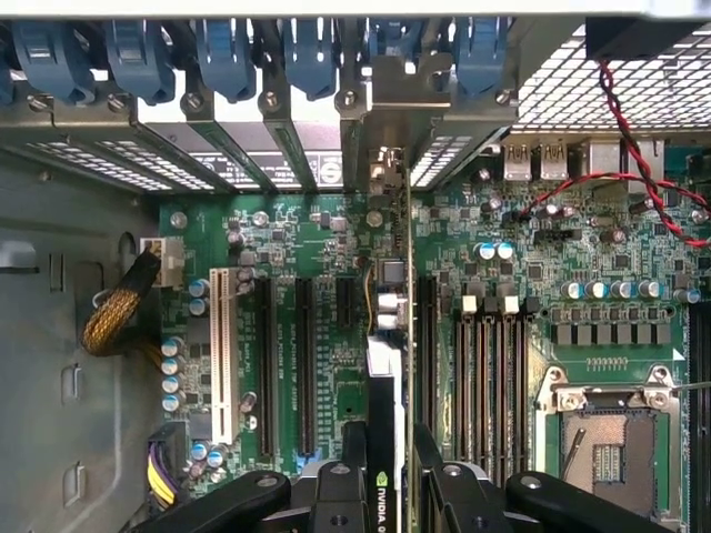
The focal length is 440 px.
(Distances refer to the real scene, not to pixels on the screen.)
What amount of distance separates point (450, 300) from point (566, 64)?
0.407 feet

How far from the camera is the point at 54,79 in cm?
10.2

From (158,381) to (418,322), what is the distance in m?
0.14

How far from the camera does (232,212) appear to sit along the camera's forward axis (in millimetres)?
224

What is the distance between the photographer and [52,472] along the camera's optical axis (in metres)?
0.15

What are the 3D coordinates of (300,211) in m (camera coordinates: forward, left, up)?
(0.225, 0.028, 0.031)

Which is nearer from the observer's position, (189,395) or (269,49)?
(269,49)

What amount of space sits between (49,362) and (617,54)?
194mm

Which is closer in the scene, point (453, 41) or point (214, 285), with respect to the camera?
point (453, 41)

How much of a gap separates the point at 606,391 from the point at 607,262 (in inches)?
2.63

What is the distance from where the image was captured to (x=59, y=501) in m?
0.16

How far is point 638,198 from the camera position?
0.22m

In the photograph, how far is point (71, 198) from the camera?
165 millimetres

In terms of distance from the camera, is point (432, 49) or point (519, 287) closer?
point (432, 49)

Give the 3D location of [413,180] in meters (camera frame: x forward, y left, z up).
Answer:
(0.196, -0.027, 0.041)

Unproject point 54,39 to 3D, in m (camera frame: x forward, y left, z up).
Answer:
(0.098, 0.068, 0.053)

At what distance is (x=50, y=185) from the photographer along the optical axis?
0.503 feet

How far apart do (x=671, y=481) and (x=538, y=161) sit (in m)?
0.18

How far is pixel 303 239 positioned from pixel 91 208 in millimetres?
95

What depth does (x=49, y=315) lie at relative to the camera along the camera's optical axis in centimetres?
15.4

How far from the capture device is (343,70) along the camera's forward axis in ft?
0.37
